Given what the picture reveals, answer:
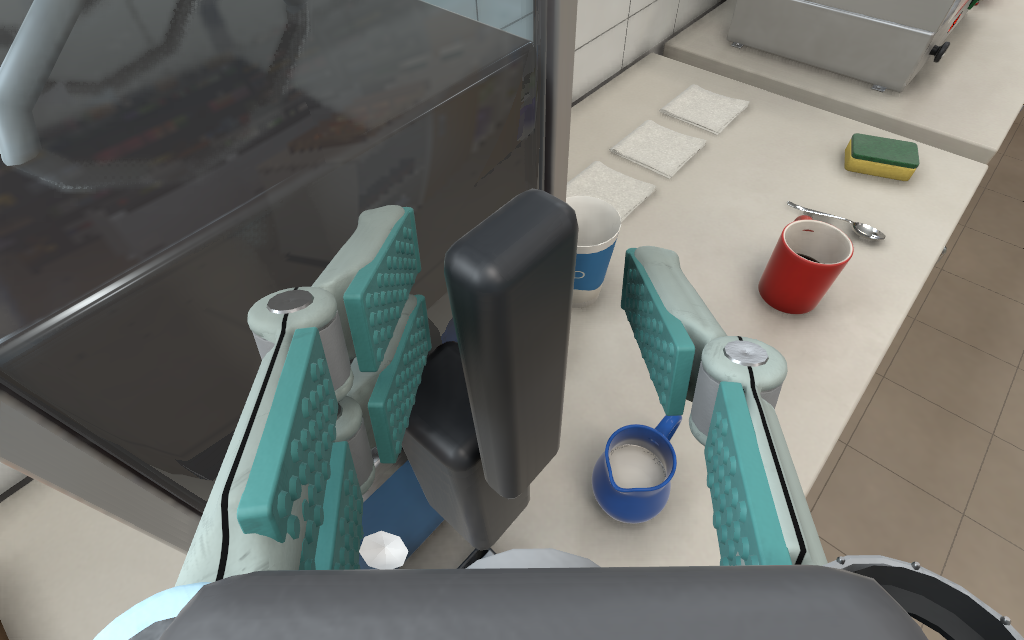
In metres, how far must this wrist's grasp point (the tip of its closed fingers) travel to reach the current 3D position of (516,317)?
0.021

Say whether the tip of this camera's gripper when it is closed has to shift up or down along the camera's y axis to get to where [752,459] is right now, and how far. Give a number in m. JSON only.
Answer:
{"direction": "down", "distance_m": 0.023}

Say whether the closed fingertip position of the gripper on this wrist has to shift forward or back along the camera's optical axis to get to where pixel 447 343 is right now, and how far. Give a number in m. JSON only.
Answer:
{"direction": "forward", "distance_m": 0.094}

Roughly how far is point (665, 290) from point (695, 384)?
0.022m

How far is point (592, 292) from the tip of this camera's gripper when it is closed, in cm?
55.2

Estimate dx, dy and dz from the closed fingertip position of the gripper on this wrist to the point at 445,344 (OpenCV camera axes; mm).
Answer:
(-32, 13, 94)

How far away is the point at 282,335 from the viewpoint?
0.085m

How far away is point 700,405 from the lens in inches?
4.01

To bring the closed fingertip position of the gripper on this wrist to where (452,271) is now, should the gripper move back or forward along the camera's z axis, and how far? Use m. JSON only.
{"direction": "back", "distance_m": 0.028}

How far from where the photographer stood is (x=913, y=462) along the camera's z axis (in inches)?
57.85

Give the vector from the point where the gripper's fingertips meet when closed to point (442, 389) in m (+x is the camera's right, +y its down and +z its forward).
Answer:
(-0.031, 0.030, 0.078)

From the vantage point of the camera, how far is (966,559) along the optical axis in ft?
4.306

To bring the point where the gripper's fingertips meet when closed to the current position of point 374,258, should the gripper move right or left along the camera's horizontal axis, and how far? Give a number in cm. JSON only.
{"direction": "left", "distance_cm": 3.2}

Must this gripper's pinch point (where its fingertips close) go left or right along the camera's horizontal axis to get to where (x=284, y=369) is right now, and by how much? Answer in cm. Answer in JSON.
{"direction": "left", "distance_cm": 3.6}

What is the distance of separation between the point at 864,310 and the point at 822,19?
2.164ft

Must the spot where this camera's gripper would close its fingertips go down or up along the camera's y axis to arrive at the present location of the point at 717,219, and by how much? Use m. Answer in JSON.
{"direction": "up", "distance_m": 0.150}

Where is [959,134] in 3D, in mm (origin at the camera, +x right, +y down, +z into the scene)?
(772, -320, 905)

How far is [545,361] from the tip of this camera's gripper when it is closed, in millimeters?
16

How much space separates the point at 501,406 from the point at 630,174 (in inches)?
31.56

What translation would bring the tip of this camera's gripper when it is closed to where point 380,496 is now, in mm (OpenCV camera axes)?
(-100, 133, 255)
